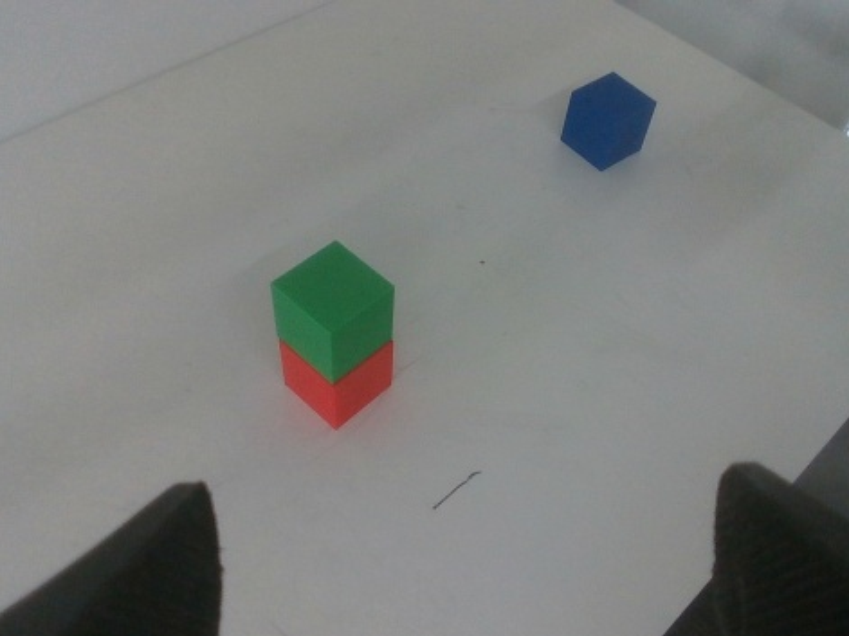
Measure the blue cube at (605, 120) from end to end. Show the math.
True size ≈ 7.3 cm
Edge pixels: (571, 97), (641, 145)
Apparent size = √((641 − 571)² + (145 − 97)²) = 85 px
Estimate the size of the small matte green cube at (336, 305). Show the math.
True size ≈ 6.9 cm
Edge pixels: (288, 343), (378, 274)
Apparent size = √((378 − 288)² + (343 − 274)²) = 113 px
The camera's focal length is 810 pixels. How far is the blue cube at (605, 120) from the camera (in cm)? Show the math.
Distance from the camera = focal length × true size / apparent size = 810 × 7.3 / 85 = 69.6 cm
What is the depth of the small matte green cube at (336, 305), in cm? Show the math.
Distance from the camera = focal length × true size / apparent size = 810 × 6.9 / 113 = 49.5 cm
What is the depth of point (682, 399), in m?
0.55
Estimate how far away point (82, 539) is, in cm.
47.8
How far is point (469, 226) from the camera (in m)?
0.65
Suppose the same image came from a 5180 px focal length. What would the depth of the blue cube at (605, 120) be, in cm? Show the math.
Distance from the camera = focal length × true size / apparent size = 5180 × 7.3 / 85 = 444.9 cm
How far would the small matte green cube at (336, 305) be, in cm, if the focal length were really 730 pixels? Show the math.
Distance from the camera = focal length × true size / apparent size = 730 × 6.9 / 113 = 44.6 cm
